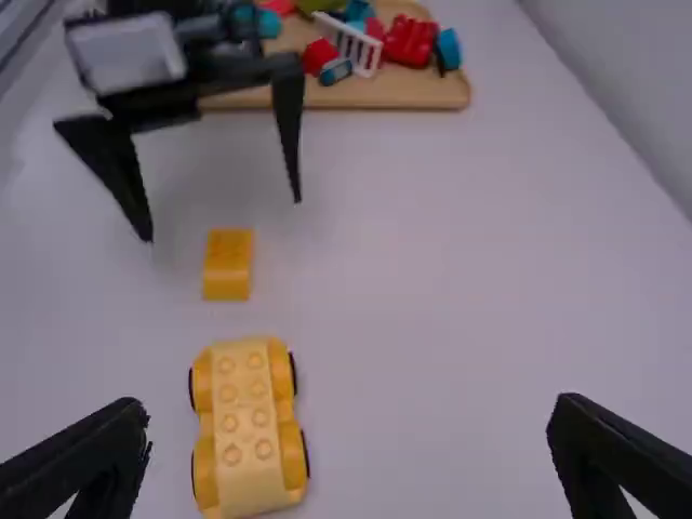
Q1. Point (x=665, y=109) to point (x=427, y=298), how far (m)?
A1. I'd say 0.373 meters.

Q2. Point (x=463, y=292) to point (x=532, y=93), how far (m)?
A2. I'd say 0.336 meters.

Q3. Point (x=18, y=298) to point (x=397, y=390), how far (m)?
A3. I'd say 0.268 meters.

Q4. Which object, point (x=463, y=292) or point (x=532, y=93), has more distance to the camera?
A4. Point (x=532, y=93), by depth.

